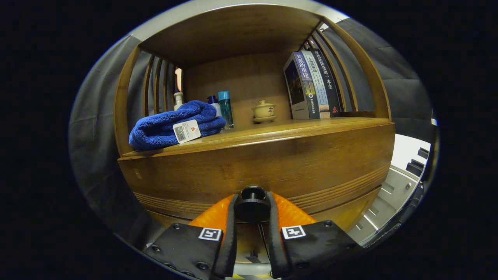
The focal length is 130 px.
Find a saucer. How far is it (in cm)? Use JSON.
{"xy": [267, 119], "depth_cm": 42.3}
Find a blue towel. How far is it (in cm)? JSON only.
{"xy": [153, 136], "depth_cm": 14.6}
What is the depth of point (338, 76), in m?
0.245
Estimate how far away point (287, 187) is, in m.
0.143
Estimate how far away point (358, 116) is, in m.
0.229
